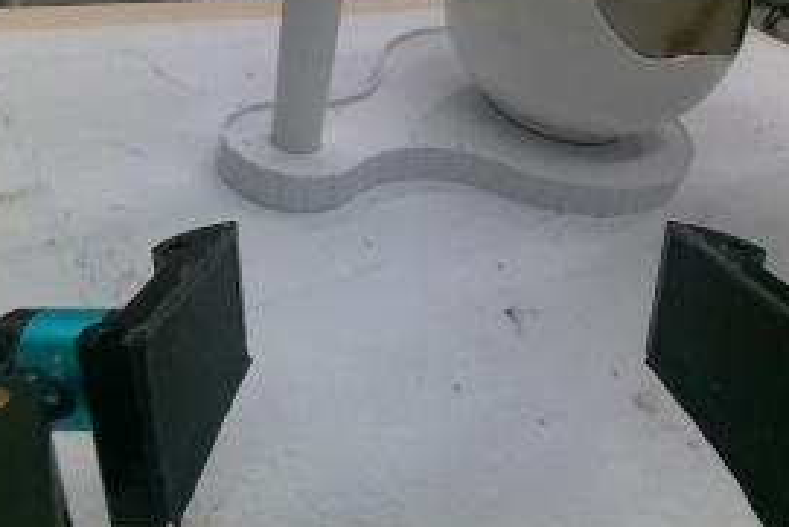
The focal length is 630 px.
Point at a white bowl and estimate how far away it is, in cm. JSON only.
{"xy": [595, 33], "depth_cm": 24.0}
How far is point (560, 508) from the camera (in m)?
0.167
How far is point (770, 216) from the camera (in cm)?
31.8
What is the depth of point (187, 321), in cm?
8.2
